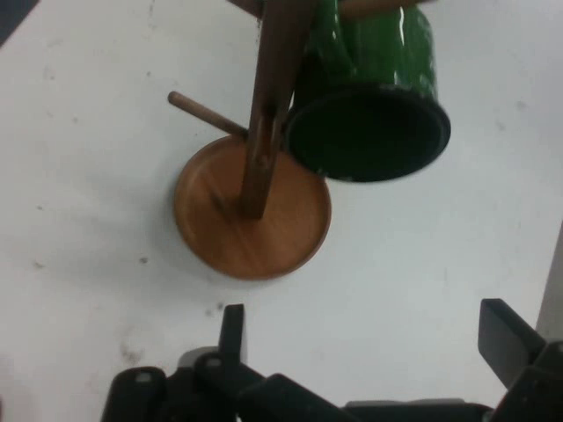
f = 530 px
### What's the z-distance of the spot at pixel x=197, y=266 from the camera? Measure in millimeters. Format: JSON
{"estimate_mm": 498}

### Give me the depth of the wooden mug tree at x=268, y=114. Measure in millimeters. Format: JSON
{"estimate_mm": 320}

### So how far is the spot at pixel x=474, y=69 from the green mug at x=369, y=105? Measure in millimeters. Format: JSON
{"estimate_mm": 341}

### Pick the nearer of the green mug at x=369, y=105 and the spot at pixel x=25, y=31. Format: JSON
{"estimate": "green mug at x=369, y=105"}

